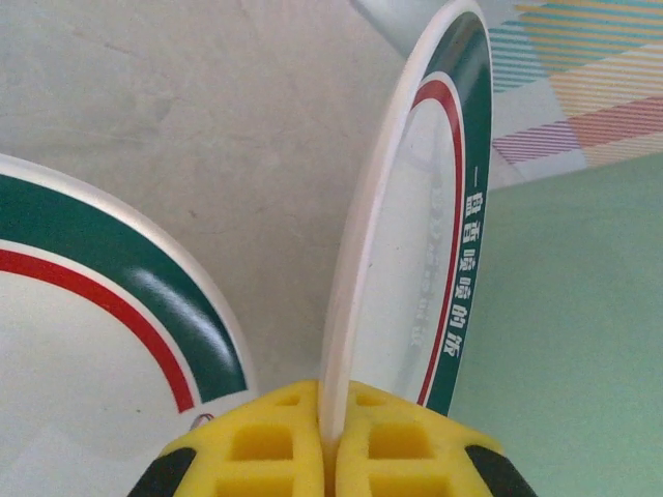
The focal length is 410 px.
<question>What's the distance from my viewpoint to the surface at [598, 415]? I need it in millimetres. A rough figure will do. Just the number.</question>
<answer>171</answer>
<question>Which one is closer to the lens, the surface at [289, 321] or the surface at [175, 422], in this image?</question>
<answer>surface at [175, 422]</answer>
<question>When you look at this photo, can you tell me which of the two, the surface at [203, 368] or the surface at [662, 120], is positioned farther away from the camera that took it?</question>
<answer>surface at [662, 120]</answer>
